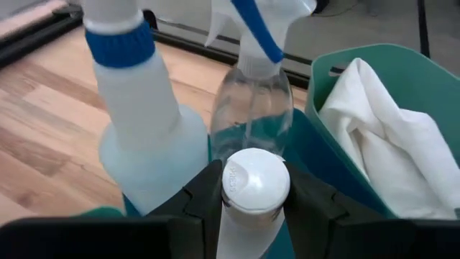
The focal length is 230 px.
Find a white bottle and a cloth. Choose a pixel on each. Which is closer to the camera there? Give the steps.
White bottle: pixel (256, 180), depth ≈ 8.7 cm
Cloth: pixel (389, 137), depth ≈ 30.9 cm
Depths: 8.7 < 30.9
Answer: white bottle
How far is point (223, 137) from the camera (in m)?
0.211
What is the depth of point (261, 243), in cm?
10.4
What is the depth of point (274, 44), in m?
0.115
